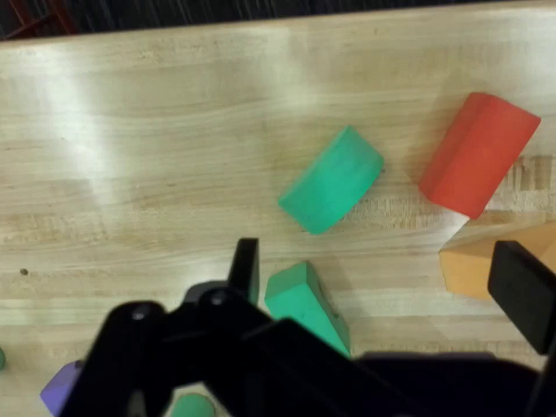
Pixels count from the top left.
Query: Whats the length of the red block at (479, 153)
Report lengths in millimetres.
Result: About 76 mm.
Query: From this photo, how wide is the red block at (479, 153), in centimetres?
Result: About 4.8 cm.
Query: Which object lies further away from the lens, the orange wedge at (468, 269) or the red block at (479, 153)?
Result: The orange wedge.
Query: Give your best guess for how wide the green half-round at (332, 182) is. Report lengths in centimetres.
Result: About 4.0 cm.
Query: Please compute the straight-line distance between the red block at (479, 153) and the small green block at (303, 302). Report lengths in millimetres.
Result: About 160 mm.
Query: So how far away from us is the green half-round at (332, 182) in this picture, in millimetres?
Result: About 283 mm.
